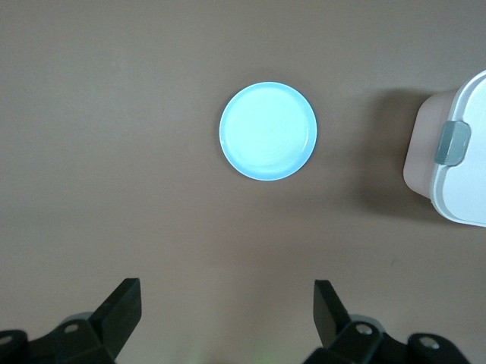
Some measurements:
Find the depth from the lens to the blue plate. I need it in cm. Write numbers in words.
fifty-seven centimetres
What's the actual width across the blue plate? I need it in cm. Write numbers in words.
nineteen centimetres
